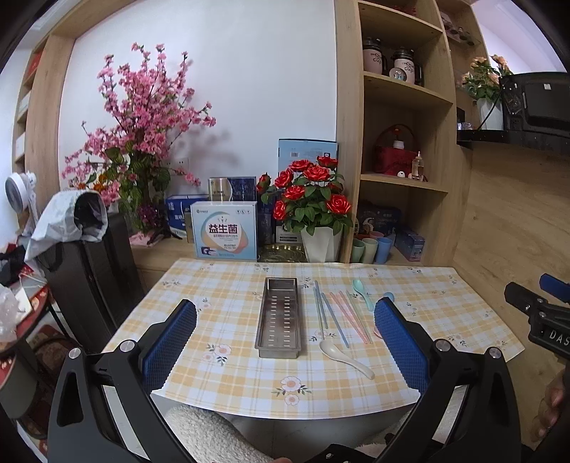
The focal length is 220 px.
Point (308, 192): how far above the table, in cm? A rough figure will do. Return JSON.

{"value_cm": 29}

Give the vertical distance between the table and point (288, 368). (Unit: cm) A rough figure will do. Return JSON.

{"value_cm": 0}

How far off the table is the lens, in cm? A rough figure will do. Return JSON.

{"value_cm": 41}

